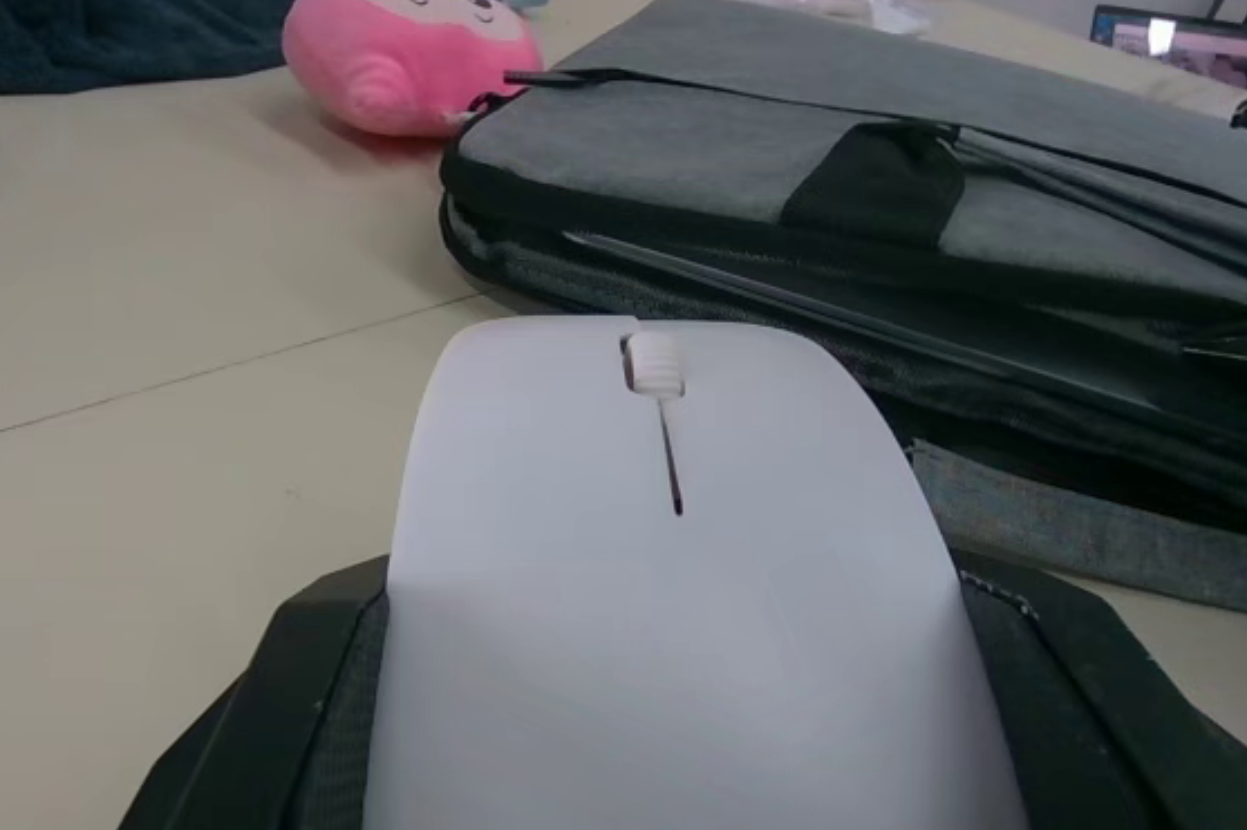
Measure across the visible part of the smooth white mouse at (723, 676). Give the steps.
Physical span ≈ 5.4 cm
Opposite edges: (383, 676), (983, 676)
Span in the image = 983 − 383 = 600 px
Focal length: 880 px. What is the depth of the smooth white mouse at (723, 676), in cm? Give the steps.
Distance from the camera = focal length × physical span ÷ span in the image = 880 × 5.4 ÷ 600 = 7.9 cm
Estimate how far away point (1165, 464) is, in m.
0.201
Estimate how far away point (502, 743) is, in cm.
7.4
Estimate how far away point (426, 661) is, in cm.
7.9
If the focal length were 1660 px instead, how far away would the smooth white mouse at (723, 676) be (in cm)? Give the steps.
Distance from the camera = focal length × physical span ÷ span in the image = 1660 × 5.4 ÷ 600 = 14.9 cm
